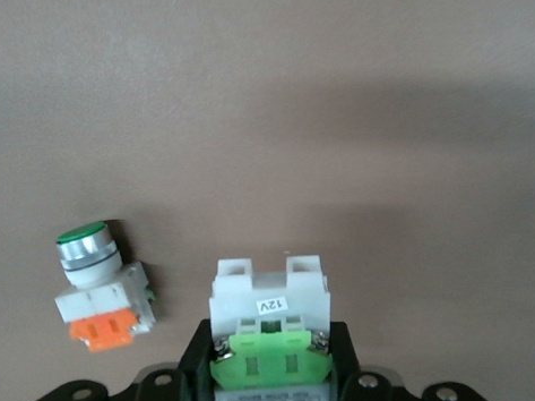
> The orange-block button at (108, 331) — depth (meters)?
roughly 0.227 m
